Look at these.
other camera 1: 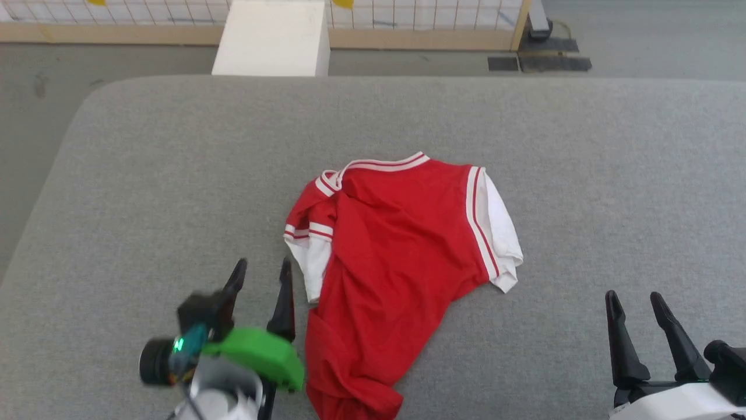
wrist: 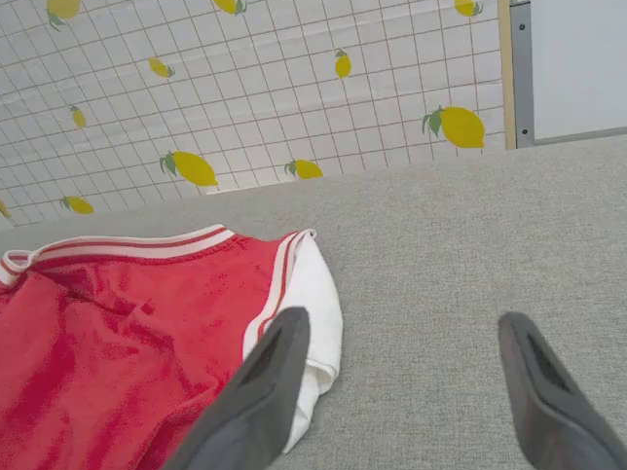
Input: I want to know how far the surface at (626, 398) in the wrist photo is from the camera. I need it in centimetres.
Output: about 18.7 centimetres
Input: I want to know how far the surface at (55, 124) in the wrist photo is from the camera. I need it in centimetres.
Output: about 113.8 centimetres
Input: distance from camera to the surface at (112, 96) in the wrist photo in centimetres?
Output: about 106.9 centimetres
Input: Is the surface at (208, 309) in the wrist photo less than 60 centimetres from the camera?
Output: yes
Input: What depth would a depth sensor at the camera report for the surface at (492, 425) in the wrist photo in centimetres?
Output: about 19.8 centimetres
